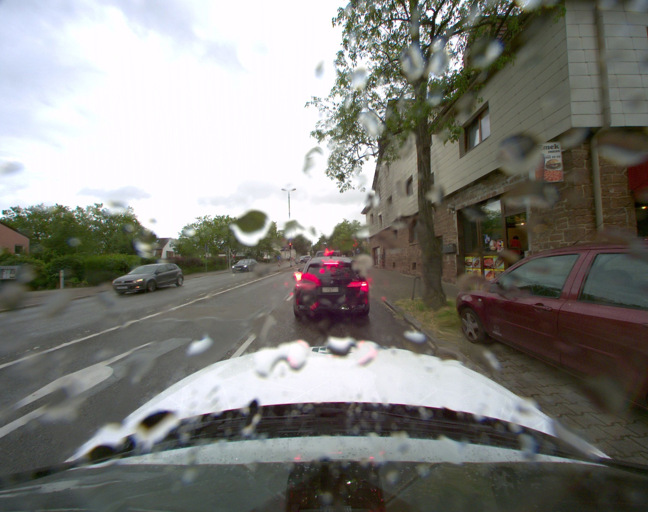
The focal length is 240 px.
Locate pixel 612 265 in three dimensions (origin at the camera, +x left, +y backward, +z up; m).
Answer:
(-2.55, -2.17, -0.10)

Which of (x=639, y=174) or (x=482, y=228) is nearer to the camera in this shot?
(x=639, y=174)

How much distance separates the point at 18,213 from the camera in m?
49.1

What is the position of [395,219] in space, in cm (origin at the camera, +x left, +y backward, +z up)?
(-466, -1690, 238)

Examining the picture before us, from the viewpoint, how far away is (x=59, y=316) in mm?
7038

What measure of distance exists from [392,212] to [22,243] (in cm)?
5145

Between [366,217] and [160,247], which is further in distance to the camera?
[160,247]

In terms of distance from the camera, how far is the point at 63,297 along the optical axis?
11.3m

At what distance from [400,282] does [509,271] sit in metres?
8.75

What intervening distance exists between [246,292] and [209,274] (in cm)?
1716

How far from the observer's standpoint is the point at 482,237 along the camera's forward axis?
28.2ft

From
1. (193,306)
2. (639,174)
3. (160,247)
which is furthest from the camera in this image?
(160,247)

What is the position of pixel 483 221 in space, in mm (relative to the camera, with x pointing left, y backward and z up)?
(-5564, -8680, 1170)

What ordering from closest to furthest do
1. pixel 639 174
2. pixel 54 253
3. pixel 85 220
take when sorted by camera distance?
pixel 639 174 < pixel 54 253 < pixel 85 220

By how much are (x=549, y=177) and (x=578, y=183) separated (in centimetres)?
56

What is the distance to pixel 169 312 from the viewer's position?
6850mm

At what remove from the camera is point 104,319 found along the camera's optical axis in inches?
249

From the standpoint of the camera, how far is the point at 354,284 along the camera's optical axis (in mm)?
5425

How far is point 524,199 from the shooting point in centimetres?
657

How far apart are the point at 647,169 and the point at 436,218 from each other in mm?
6632

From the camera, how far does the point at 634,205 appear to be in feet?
18.1

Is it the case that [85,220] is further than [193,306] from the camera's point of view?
Yes

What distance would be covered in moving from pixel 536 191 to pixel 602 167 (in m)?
1.16
